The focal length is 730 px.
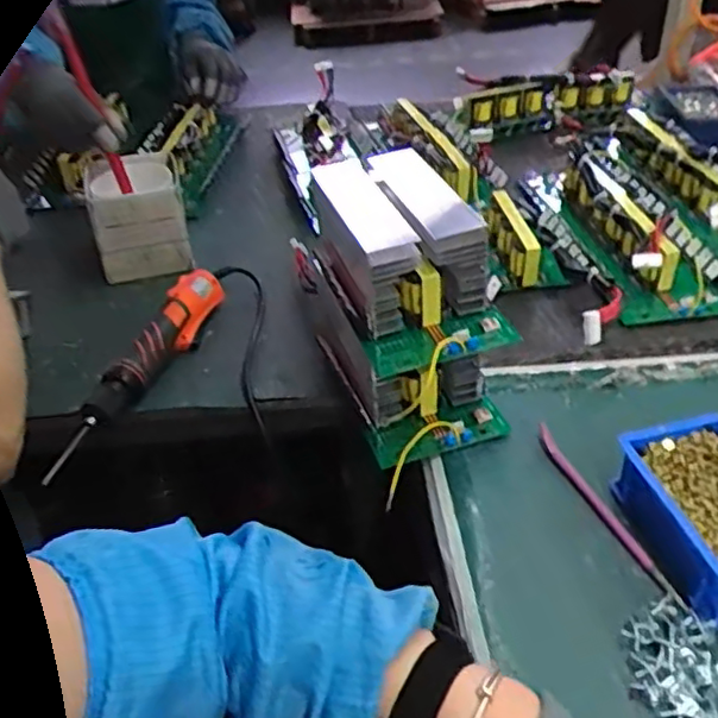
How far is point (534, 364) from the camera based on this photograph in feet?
2.38

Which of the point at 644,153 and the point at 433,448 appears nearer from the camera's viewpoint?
the point at 433,448

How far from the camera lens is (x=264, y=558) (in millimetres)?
413

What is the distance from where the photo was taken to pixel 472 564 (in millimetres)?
546

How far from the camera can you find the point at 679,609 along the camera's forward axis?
507 mm

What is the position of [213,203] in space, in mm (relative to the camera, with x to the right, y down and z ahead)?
(-186, -198, 939)

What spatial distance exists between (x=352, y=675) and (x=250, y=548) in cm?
9.0

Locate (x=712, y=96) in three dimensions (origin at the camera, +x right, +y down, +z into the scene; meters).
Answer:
(0.559, -0.414, 1.160)

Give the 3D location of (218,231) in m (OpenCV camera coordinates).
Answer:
(-0.182, -0.165, 0.950)

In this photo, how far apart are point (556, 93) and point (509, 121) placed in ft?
0.38

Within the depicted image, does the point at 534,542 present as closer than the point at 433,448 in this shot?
Yes

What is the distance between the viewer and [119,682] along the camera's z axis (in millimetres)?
331

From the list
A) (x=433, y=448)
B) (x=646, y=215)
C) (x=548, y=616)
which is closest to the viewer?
(x=548, y=616)

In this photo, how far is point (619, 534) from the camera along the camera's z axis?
0.56m

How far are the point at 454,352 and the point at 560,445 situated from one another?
14.5cm

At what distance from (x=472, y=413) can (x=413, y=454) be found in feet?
0.26

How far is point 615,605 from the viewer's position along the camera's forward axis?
510 millimetres

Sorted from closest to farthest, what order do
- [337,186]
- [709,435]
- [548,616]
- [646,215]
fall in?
[548,616]
[709,435]
[337,186]
[646,215]

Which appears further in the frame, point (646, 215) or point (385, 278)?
point (646, 215)

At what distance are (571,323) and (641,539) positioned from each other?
11.07 inches

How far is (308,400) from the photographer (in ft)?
2.31

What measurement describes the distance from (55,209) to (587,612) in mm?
857

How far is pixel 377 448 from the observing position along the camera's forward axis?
24.90 inches
